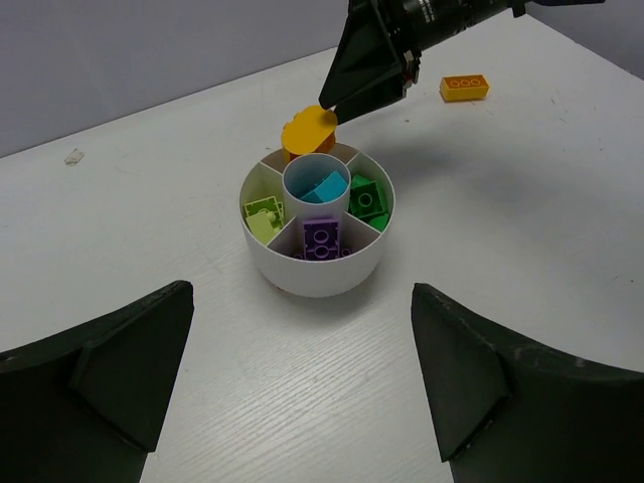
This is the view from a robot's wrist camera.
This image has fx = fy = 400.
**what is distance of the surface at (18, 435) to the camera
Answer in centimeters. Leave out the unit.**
6.4

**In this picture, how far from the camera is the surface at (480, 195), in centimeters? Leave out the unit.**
49.5

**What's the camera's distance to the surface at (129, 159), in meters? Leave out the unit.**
0.534

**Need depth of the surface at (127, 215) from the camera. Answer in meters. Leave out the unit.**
0.481

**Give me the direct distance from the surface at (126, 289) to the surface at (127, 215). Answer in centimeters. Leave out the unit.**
10.3

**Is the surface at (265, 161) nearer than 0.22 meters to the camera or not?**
no

